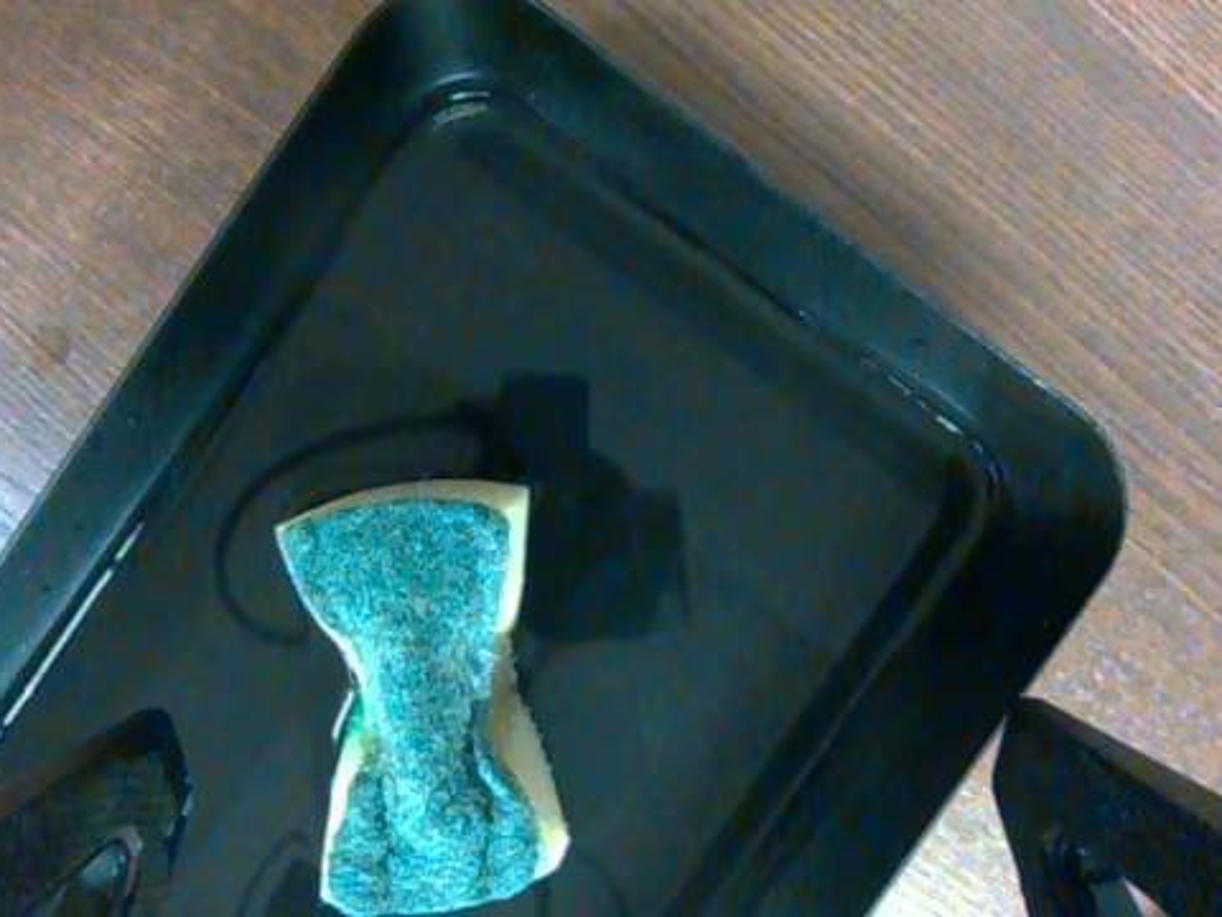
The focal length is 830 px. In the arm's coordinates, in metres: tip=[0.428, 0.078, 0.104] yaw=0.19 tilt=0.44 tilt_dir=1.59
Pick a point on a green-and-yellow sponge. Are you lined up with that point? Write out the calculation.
Green-and-yellow sponge: at (418, 676)
Where the gripper would land: (559, 588)
Gap right in the picture ≈ -0.030 m
Gap up in the picture ≈ -0.014 m
Picture right, in the arm's axes = (cos(yaw), sin(yaw)) = (cos(0.19), sin(0.19)) = (0.982, 0.189)
Picture up, in the arm's axes = (-sin(yaw), cos(yaw)) = (-0.189, 0.982)
Move = gap right × picture right + gap up × picture up = -0.030 × (0.982, 0.189) + (-0.014) × (-0.189, 0.982) = (-0.027, -0.019) m
Target = tip + move = (0.428, 0.078) + (-0.027, -0.019) = (0.401, 0.059) m
Length of the move = √((-0.027)² + (-0.019)²) = 0.033 m
Lined up (within 0.02 m)? 0.033 ≥ 0.02, so no
